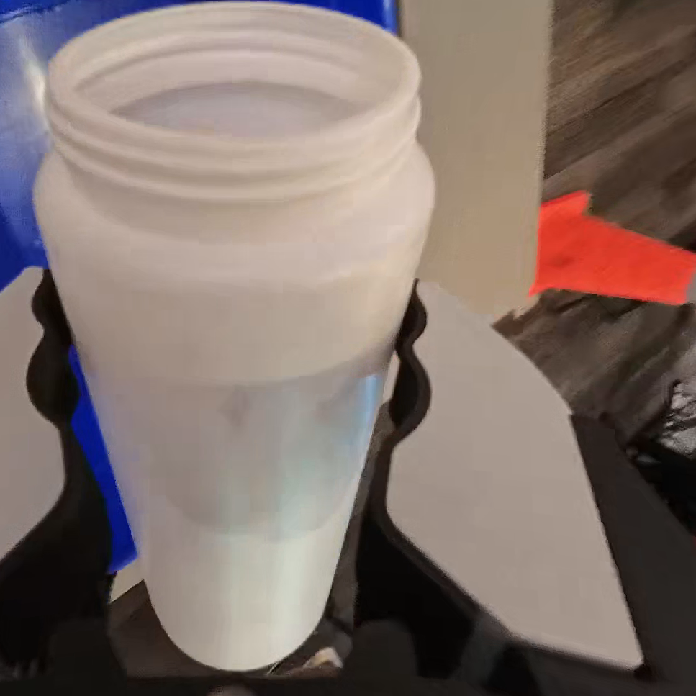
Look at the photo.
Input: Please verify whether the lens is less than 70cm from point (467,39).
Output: Yes.
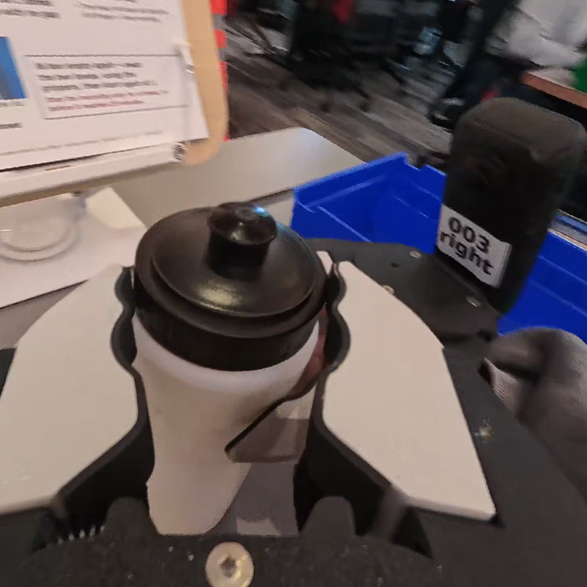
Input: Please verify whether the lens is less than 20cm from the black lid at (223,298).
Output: Yes.
